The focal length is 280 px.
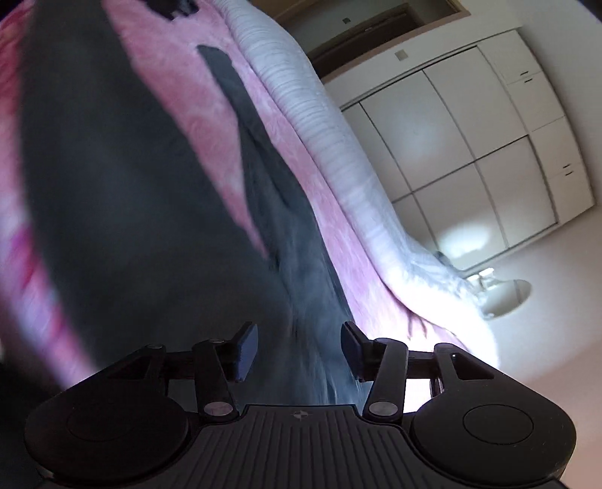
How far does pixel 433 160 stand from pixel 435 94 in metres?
0.596

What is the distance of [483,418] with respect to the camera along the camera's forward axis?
0.048m

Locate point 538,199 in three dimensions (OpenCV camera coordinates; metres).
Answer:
(2.141, -0.570, 1.870)

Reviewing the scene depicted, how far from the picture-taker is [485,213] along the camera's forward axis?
2091 mm

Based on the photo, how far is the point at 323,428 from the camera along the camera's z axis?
5.2 cm

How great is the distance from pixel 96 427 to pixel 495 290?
8.387 feet

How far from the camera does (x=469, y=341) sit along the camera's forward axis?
0.920 m

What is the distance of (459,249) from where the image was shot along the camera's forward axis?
225.2 cm

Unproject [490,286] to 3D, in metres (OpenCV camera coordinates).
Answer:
(1.583, 0.205, 2.020)

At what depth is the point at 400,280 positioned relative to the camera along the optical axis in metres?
0.910

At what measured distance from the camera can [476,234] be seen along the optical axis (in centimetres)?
216.9

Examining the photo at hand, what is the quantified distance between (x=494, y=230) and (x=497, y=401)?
104.92 inches

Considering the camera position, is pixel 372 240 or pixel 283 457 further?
pixel 372 240

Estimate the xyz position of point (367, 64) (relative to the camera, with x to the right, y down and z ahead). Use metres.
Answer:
(0.549, -1.697, 1.949)

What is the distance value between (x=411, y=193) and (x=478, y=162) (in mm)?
689

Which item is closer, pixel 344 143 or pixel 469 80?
pixel 344 143

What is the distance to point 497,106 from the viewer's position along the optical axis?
67.83 inches

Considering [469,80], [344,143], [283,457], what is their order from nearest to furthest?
[283,457], [344,143], [469,80]

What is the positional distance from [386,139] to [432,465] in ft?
8.074

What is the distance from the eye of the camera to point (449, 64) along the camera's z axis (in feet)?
5.673

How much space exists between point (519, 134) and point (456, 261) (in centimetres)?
133.2

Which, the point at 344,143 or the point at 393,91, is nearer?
the point at 344,143

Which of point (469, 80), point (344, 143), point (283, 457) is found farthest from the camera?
point (469, 80)
